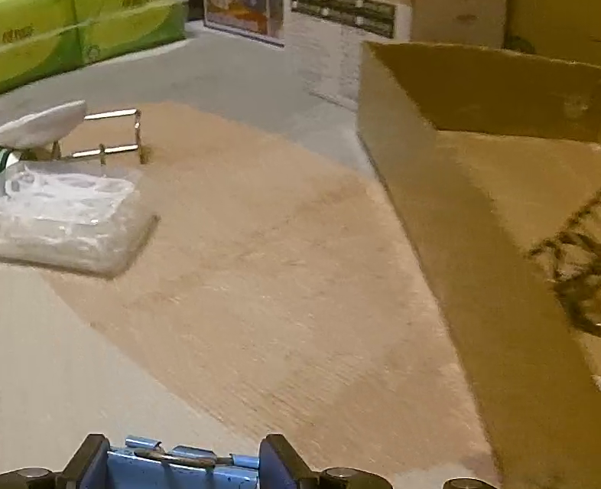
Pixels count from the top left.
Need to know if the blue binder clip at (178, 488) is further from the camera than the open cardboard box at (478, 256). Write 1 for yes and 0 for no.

0

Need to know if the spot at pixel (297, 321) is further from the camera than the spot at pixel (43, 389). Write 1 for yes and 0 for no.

1

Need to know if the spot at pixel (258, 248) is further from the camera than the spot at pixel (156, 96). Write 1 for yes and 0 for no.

0

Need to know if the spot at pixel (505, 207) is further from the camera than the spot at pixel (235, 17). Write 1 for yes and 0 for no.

0

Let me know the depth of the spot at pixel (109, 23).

about 0.526 metres

